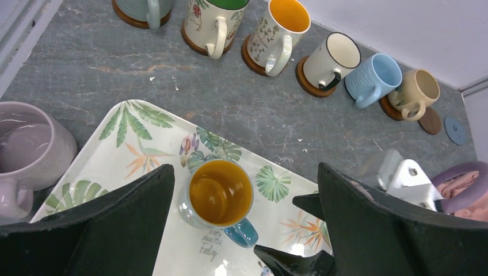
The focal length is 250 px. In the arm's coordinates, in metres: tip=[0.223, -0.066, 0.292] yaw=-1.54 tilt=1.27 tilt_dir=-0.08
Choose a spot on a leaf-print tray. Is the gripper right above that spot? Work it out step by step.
Leaf-print tray: at (143, 138)
Spot straight below the gripper: (186, 210)
Gap right in the image ≈ -0.080 m
Gap up in the image ≈ 0.114 m
Image right, in the arm's axes = (cos(yaw), sin(yaw)) = (cos(-1.54), sin(-1.54)) = (0.031, -1.000)
Image up, in the arm's axes = (-sin(yaw), cos(yaw)) = (1.000, 0.031)
Move = gap right · image right + gap up · image up = -0.080 · (0.031, -1.000) + 0.114 · (1.000, 0.031) = (0.112, 0.084) m
New position = tip + move = (0.223, -0.066) + (0.112, 0.084) = (0.335, 0.018) m
Distance to move = √(0.112² + 0.084²) = 0.140 m
Lined up (within 0.02 m)? 0.140 ≥ 0.02, so no
